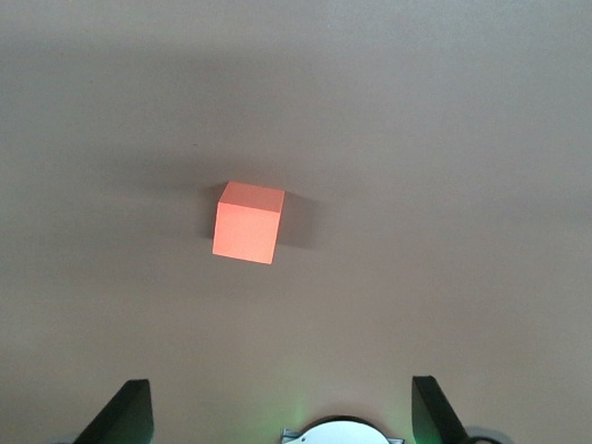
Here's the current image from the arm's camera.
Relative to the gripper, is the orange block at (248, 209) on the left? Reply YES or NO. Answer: YES
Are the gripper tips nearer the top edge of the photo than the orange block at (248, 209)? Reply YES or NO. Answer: NO.
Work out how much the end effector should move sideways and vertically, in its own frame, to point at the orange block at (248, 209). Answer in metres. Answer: The alignment correction needed for the orange block at (248, 209) in the gripper's own frame is 0.048 m to the left and 0.042 m up.
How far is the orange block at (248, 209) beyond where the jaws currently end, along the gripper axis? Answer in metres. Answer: The fingertips would come level with the orange block at (248, 209) after a forward move of 0.277 m.
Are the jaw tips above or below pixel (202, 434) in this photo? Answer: The jaw tips appear above pixel (202, 434) in the photo.
